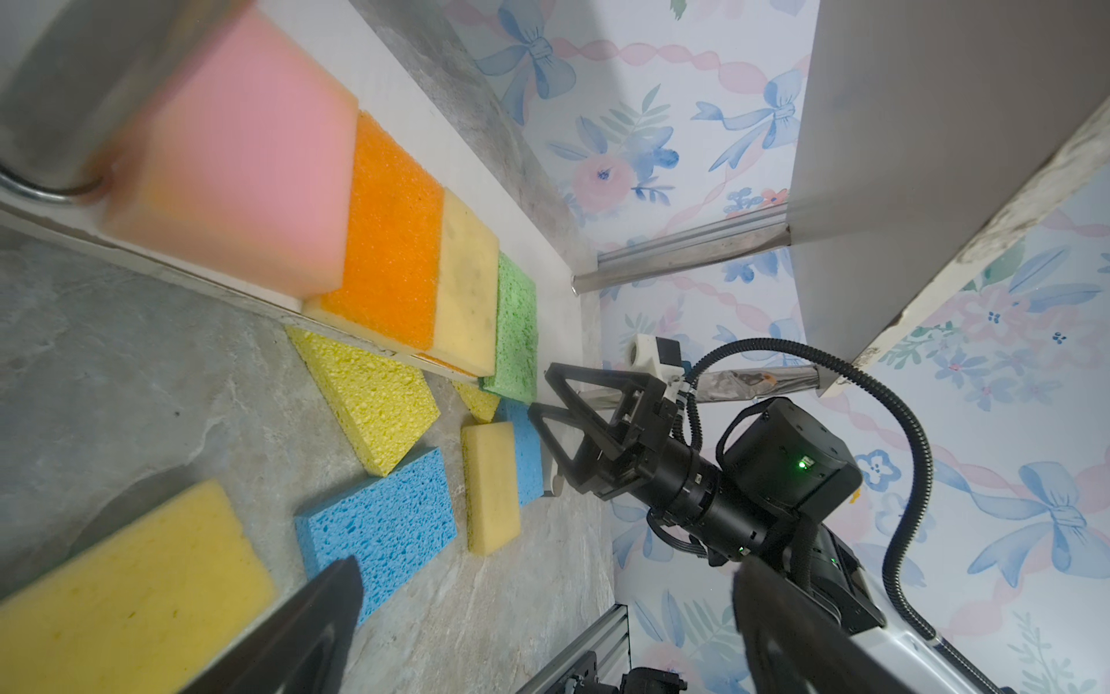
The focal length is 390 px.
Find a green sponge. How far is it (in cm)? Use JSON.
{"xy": [510, 381], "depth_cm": 32.7}
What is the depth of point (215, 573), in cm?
18.1
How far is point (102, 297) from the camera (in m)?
0.175
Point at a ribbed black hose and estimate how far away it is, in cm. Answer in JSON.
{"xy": [927, 632], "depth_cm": 29.7}
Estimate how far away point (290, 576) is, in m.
0.230
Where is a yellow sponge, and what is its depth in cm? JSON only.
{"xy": [129, 617], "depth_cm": 15.4}
